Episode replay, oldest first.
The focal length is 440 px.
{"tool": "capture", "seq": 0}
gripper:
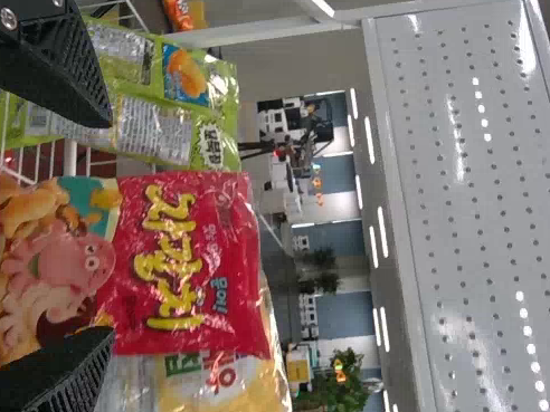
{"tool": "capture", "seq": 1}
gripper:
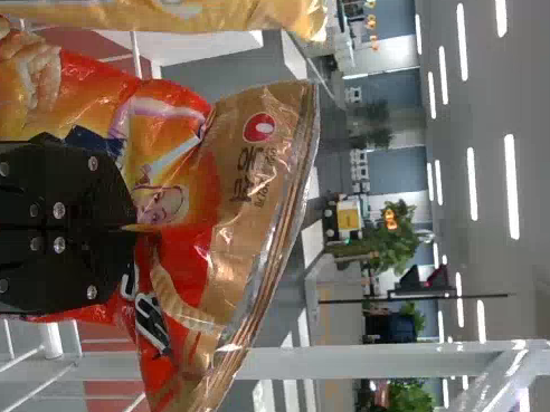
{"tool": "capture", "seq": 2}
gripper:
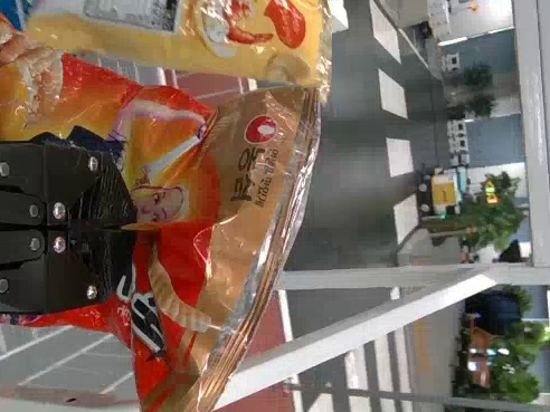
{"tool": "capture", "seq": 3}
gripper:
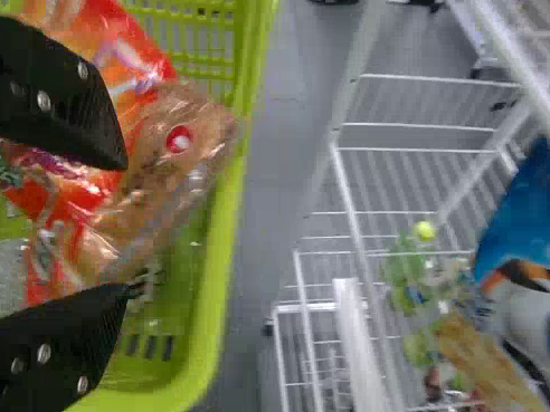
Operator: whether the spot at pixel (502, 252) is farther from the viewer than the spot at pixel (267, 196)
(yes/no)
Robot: No
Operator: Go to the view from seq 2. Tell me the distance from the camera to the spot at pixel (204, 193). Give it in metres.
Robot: 0.190m
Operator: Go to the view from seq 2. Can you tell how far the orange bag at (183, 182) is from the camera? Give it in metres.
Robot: 0.199m
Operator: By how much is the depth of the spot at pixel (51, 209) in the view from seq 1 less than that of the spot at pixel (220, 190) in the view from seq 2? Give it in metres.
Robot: 0.055m
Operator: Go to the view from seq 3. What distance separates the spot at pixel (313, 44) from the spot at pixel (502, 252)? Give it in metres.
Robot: 1.731m
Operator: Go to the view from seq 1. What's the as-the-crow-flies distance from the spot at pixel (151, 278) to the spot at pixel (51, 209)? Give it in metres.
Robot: 0.053m
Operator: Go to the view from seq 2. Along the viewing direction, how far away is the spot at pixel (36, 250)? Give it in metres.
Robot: 0.124m
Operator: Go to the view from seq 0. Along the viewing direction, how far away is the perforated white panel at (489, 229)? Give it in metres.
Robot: 0.414m
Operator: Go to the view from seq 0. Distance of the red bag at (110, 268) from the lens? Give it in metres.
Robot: 0.338m
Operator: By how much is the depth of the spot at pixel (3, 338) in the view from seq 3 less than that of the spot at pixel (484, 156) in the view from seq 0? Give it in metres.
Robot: 0.316m
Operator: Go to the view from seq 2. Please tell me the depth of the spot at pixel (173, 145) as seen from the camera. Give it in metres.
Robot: 0.209m
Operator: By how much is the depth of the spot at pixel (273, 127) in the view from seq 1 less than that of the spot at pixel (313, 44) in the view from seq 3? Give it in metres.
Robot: 1.744m
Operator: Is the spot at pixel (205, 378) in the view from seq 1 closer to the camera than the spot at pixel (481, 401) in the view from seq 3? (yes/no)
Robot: Yes
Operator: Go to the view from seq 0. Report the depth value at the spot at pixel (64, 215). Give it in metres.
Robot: 0.352m
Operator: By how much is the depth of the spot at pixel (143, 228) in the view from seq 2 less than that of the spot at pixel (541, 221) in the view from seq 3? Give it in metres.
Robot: 0.164m
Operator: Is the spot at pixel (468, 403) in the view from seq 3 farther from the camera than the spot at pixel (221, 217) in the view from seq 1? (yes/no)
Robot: Yes
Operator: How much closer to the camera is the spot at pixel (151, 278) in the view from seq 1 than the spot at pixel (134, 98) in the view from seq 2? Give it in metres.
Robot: 0.053m
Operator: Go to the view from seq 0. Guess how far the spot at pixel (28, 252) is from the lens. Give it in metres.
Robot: 0.335m
